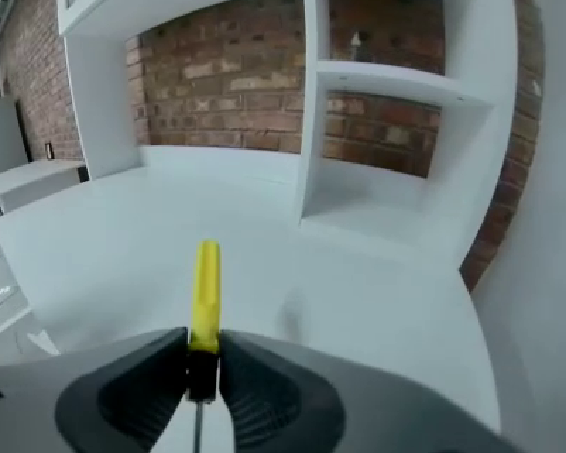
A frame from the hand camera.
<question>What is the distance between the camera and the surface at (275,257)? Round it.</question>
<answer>31 cm</answer>
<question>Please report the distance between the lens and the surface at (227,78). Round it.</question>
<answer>57 cm</answer>
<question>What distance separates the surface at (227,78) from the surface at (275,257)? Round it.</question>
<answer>59 cm</answer>
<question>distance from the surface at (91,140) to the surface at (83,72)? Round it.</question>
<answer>24 cm</answer>
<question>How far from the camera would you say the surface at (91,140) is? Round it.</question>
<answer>49 cm</answer>
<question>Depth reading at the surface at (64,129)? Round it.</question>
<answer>86 cm</answer>
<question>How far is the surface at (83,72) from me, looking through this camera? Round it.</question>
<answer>39 cm</answer>
